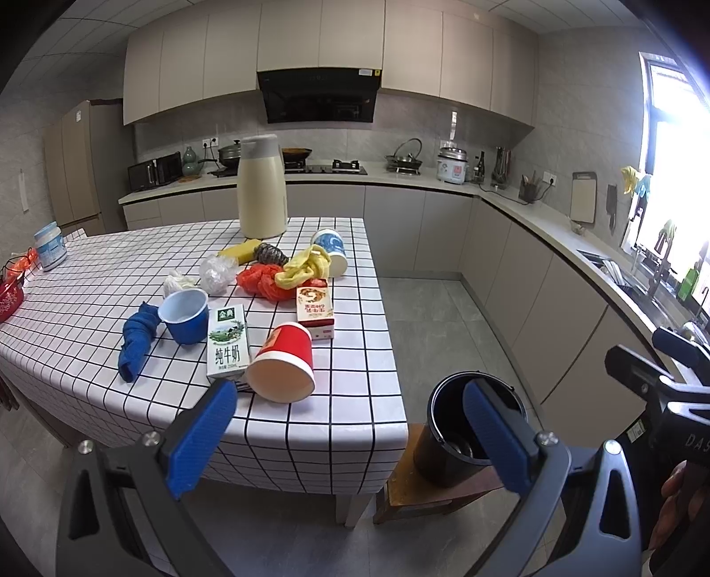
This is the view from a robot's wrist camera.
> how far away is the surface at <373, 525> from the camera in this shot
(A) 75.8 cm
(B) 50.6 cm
(A)
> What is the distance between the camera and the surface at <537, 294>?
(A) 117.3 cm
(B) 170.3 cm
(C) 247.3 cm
(A)
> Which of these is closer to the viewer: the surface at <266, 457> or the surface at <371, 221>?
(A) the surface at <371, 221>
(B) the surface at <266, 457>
(B)
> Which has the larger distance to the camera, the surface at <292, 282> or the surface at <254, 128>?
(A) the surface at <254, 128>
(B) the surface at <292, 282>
(A)
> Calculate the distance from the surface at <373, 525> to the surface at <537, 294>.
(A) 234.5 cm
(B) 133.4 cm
(B)
